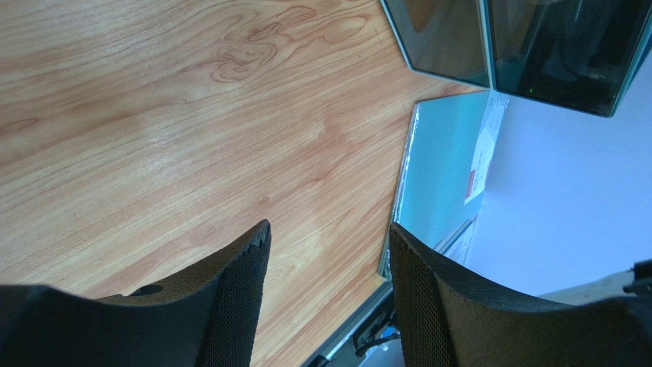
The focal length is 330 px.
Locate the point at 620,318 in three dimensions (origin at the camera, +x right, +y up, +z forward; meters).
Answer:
(0.030, -0.014, 0.034)

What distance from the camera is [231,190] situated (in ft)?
0.730

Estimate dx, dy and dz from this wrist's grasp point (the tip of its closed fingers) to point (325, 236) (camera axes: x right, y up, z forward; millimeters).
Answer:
(-4, -30, 179)

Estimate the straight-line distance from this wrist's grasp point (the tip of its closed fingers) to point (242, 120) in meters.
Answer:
0.100

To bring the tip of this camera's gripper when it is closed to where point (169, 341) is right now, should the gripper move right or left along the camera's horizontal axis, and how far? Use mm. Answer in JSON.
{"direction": "left", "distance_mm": 27}

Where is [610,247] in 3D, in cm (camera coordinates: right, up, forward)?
(47.4, -10.4, 55.3)

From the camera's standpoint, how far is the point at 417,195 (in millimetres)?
430

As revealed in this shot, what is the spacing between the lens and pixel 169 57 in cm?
16.2

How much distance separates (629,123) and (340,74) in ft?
1.522

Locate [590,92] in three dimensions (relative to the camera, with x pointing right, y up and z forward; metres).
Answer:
(0.167, 0.061, 0.210)

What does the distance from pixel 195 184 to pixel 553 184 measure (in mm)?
598

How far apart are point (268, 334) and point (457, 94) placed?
1.163 feet

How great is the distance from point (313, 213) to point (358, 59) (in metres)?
0.136

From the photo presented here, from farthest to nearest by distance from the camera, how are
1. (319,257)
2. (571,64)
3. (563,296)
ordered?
(563,296)
(319,257)
(571,64)

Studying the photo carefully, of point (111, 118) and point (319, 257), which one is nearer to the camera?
point (111, 118)

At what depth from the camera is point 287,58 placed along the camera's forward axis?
0.212 metres

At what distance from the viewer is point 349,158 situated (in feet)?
0.998

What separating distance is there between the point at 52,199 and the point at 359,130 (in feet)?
0.725

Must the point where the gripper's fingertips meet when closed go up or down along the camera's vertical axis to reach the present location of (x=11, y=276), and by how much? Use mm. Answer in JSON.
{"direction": "down", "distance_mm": 22}

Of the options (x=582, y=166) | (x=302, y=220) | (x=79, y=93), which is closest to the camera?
(x=79, y=93)

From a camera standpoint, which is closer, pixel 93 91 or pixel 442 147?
pixel 93 91

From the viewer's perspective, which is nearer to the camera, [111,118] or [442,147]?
[111,118]

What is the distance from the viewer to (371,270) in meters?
0.442

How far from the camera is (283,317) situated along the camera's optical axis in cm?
33.2

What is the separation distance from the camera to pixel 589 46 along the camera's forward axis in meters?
0.191

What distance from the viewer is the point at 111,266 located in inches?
7.22

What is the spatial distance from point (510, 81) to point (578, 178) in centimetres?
41.1
